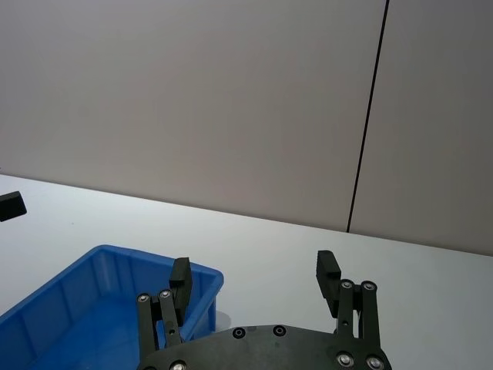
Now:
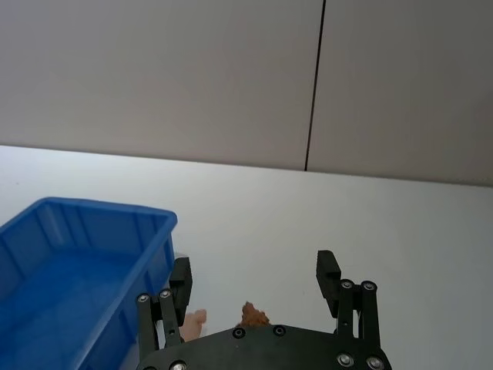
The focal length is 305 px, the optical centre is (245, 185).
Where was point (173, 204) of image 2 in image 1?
[215, 258]
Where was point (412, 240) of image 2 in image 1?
[470, 322]
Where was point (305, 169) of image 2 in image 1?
[347, 230]
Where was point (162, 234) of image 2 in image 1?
[209, 296]
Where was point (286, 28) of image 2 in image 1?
[337, 96]
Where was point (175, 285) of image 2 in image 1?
on the gripper
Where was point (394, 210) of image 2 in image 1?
[446, 284]
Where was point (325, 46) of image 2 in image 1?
[374, 114]
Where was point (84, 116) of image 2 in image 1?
[138, 164]
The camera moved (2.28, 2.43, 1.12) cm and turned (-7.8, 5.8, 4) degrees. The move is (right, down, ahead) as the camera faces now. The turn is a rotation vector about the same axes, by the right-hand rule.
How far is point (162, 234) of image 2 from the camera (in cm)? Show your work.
Match in image 1: (209, 296)
Lens distortion: small
Corrected for the turn = (209, 296) rotated by (7.8, -5.8, -4) degrees = (186, 255)
Parallax in x = 186 - 162 = 24 px
Pixels from centre = 186 - 245 = -59 px
Depth = (focal length * move right - pixels from centre * move ahead) / parallax = (305 * 2.28 - (-59) * 1.12) / 24 = (695.4 - (-66.08)) / 24 = 761.48 / 24 = 31.7 cm
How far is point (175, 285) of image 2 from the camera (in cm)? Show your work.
Match in image 1: it moves with the camera, so can't triangulate
Estimated depth ~ 15.7 cm
